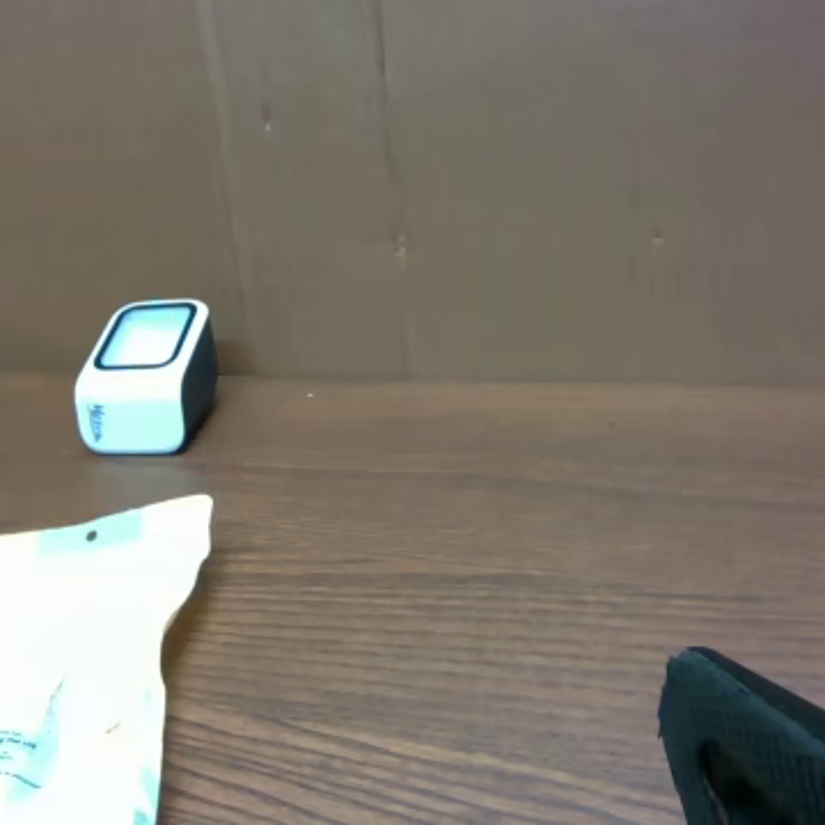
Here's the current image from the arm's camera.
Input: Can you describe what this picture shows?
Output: A small white and dark boxy device and part of a white packet sit on a brown wood-grain surface in front of a plain brownish backdrop, with a dark gripper tip at the lower right.
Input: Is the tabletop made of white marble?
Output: No, it's brown with wood grain.
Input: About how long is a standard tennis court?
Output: A standard tennis court is about 23.8 metres (78 feet) long.
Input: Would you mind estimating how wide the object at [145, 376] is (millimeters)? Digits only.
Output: 110
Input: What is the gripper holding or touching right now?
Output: Nothing that can be seen.
